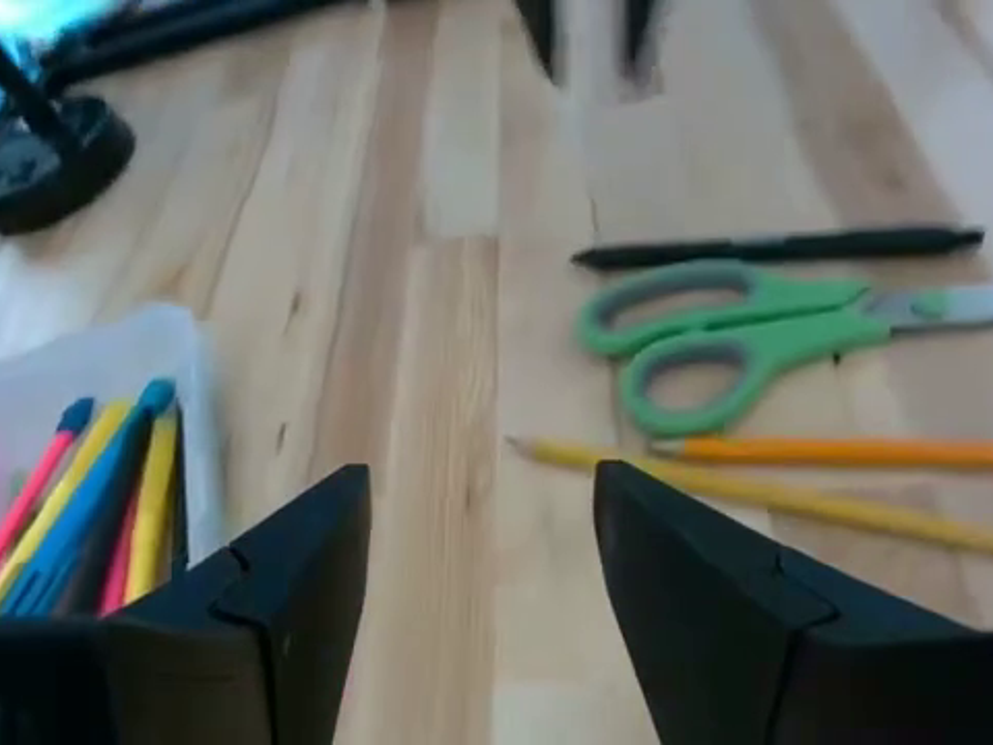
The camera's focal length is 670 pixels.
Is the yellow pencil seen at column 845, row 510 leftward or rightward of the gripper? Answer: My answer: right.
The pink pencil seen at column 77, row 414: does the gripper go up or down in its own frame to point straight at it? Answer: Move the gripper down.
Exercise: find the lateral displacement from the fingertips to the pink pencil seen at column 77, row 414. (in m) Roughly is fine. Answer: 0.17 m to the left, approximately.
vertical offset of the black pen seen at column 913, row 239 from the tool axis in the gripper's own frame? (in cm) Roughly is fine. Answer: Move 2 cm up.
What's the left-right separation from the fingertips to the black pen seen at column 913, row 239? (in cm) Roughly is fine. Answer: Around 17 cm to the right.
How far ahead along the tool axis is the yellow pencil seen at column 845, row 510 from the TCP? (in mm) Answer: 79 mm.
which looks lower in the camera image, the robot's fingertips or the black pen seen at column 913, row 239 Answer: In the camera image, the robot's fingertips appear lower than the black pen seen at column 913, row 239.
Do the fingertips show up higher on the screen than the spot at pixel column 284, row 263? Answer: No.
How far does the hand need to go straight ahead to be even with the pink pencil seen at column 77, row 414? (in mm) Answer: Still 194 mm.
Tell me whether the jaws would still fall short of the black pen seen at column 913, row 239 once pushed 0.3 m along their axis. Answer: no
